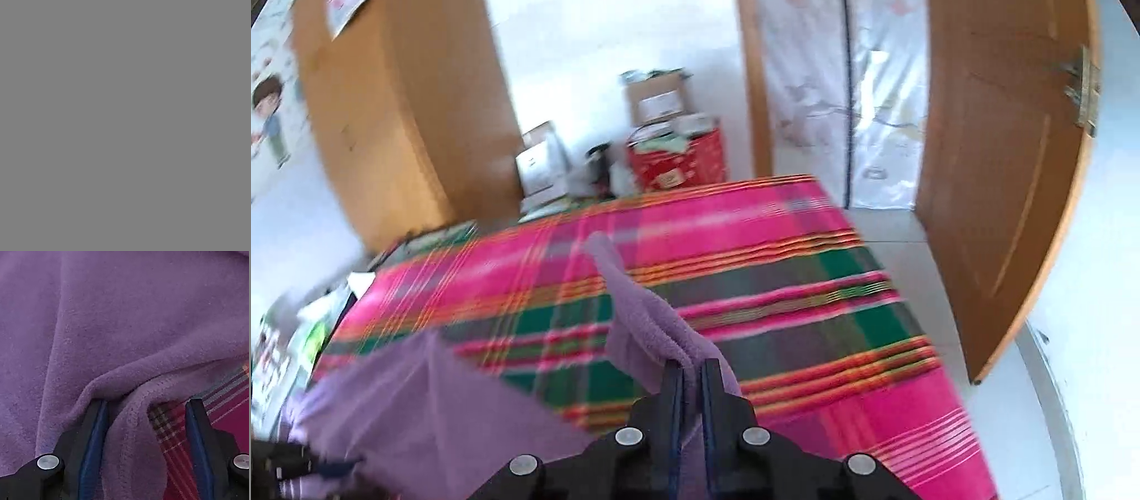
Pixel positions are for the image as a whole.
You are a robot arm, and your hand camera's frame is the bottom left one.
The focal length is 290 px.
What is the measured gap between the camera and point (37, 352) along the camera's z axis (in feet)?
0.475

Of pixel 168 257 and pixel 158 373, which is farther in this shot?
pixel 168 257

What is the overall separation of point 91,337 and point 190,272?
6.7 cm

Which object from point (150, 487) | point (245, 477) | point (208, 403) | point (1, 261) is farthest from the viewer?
point (1, 261)

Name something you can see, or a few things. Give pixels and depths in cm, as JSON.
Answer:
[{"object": "purple fleece garment", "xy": [20, 309], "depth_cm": 15.2}]

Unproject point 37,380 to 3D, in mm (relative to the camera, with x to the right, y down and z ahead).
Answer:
(-44, 3, 141)

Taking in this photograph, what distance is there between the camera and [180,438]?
0.446 feet

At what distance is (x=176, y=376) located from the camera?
0.435 feet

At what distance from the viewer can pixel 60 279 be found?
0.153 meters

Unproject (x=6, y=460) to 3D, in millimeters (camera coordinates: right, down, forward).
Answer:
(-57, 43, 129)

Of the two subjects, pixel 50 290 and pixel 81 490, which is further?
pixel 50 290

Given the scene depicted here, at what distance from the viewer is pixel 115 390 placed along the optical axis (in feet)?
0.418

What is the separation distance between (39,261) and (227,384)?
13.0 centimetres

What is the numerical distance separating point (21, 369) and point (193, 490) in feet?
0.340

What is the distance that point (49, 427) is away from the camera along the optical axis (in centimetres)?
12.7

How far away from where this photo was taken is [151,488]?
0.385ft

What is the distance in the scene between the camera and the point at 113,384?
127mm
